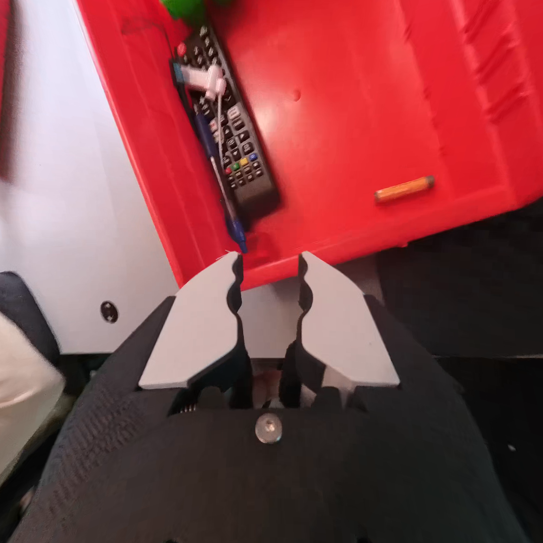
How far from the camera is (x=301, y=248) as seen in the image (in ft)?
0.722

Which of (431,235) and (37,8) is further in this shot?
(37,8)

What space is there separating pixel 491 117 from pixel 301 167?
0.127 metres

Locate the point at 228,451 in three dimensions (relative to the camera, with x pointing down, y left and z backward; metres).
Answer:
(0.036, 0.009, -0.046)

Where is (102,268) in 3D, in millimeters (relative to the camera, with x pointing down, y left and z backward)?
(-4, 242, -326)

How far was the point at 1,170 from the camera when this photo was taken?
35.6cm

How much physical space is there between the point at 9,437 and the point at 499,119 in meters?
0.642

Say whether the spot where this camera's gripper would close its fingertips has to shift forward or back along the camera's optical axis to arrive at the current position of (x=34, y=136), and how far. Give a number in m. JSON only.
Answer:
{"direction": "forward", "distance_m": 0.180}

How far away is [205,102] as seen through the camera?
0.209m

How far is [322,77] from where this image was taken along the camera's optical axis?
0.642 ft

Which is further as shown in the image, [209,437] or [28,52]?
[28,52]

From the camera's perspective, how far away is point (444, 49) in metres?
0.144

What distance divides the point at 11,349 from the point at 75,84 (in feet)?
1.263

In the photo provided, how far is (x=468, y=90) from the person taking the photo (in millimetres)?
137

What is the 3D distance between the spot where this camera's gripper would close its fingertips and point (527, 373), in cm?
26.7

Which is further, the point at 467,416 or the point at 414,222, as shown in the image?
the point at 414,222

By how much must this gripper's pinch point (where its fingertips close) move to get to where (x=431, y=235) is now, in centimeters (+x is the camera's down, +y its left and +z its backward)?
(-1.8, -12.6, -3.6)

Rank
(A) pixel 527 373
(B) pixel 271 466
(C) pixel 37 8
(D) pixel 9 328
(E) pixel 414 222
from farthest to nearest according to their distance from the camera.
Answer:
(D) pixel 9 328 → (C) pixel 37 8 → (A) pixel 527 373 → (E) pixel 414 222 → (B) pixel 271 466

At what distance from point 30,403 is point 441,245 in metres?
0.568

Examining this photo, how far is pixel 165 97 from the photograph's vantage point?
0.613 ft

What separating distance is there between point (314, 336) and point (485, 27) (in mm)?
180

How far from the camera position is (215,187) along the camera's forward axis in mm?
214

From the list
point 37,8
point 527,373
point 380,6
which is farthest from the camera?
point 37,8

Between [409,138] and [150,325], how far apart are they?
0.734 ft

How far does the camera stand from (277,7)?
0.199 meters

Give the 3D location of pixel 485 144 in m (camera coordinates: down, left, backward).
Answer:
(-0.076, -0.129, -0.137)

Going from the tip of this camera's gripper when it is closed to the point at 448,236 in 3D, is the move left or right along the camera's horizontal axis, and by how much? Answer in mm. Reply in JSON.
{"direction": "right", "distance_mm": 138}
